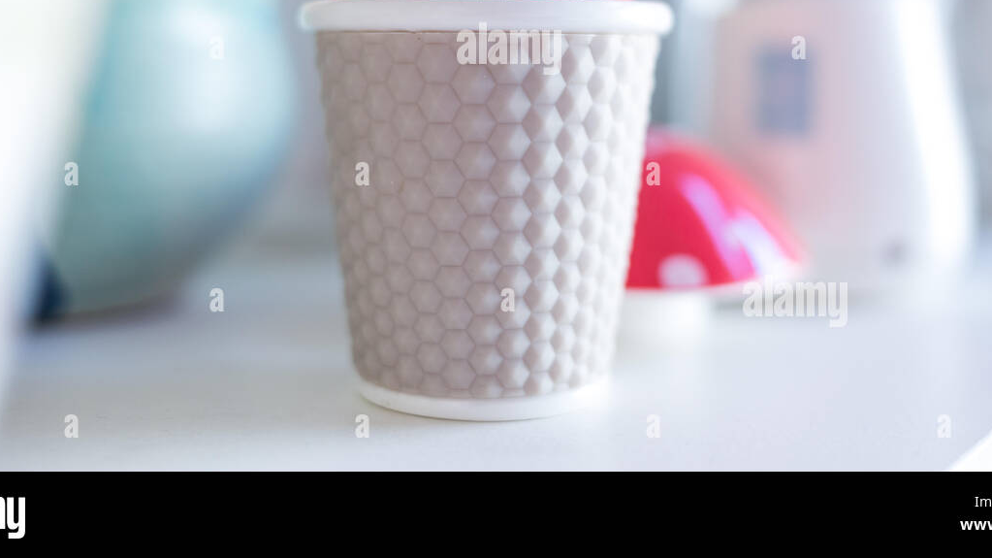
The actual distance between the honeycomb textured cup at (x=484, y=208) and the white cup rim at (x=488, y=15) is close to 4.1 cm.
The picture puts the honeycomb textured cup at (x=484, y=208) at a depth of 33.0 cm.
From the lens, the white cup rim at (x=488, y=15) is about 32.4 cm away.
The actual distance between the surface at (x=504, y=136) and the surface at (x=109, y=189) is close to 12.7 cm.
